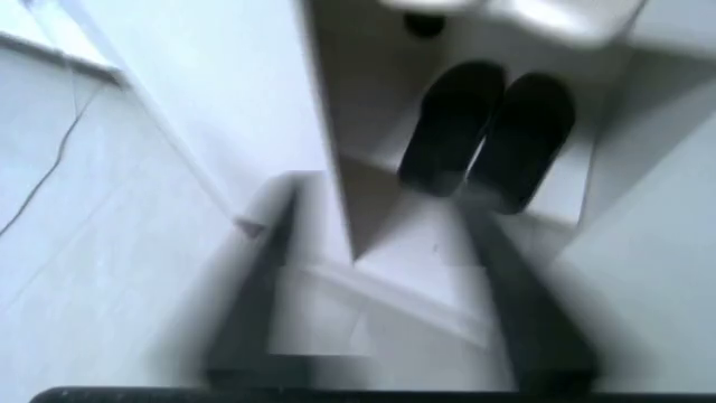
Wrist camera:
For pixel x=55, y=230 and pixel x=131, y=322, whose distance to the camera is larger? pixel x=55, y=230
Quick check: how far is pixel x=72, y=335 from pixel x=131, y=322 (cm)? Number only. 14.6
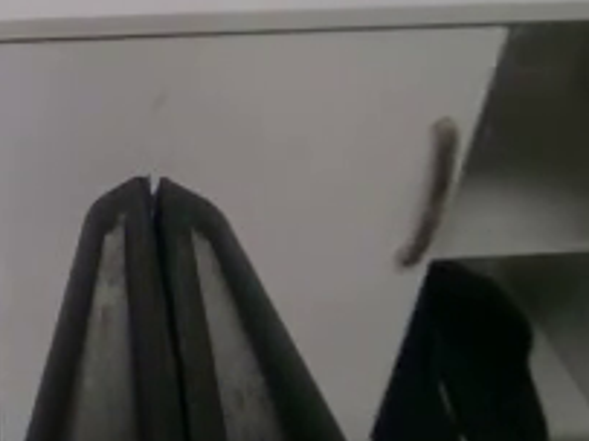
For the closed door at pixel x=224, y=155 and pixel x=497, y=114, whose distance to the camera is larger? pixel x=497, y=114
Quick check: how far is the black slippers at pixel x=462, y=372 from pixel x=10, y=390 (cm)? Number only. 41.8
